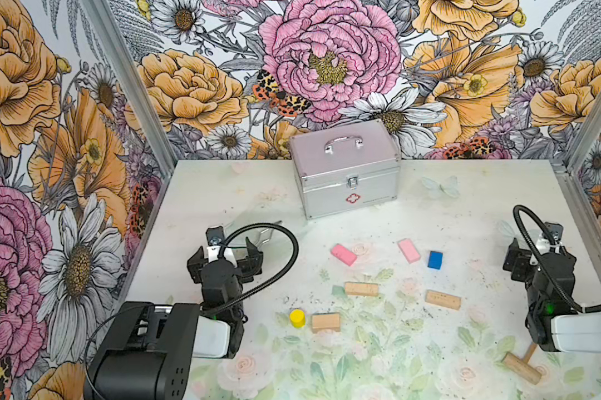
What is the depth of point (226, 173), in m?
1.213
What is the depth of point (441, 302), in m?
0.949
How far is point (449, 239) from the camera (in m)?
1.067
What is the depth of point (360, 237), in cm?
107.3
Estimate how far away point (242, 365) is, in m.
0.862
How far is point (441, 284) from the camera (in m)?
0.990
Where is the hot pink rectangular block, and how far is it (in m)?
(340, 253), 1.031 m
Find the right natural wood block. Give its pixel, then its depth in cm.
(452, 301), 94.7 cm
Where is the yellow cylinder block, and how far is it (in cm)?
(297, 318), 90.5 cm
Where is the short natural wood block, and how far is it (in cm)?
(329, 321), 90.2 cm
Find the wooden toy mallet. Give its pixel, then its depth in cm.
(520, 366), 84.3 cm
